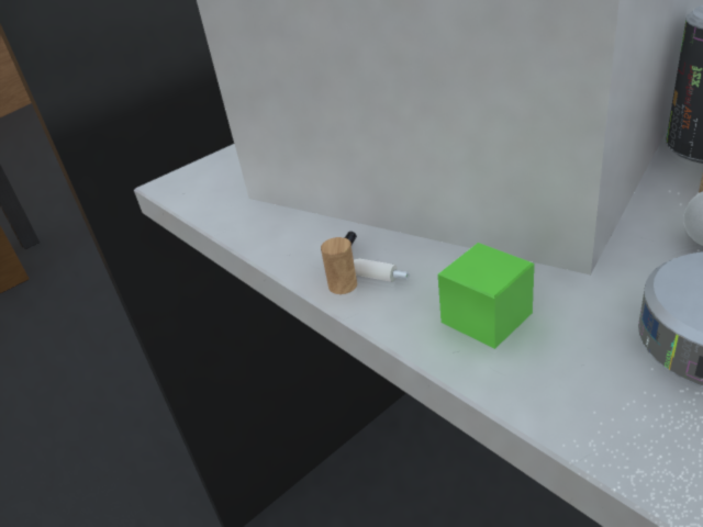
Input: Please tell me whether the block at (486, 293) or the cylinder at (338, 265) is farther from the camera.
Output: cylinder
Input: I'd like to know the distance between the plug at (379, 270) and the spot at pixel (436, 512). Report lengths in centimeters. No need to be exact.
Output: 91
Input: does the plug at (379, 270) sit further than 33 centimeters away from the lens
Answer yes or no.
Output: yes
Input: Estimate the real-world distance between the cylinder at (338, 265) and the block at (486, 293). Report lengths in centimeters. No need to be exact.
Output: 11
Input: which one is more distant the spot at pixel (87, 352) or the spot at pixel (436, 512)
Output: spot at pixel (87, 352)
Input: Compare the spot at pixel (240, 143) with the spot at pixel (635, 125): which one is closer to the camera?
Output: spot at pixel (635, 125)
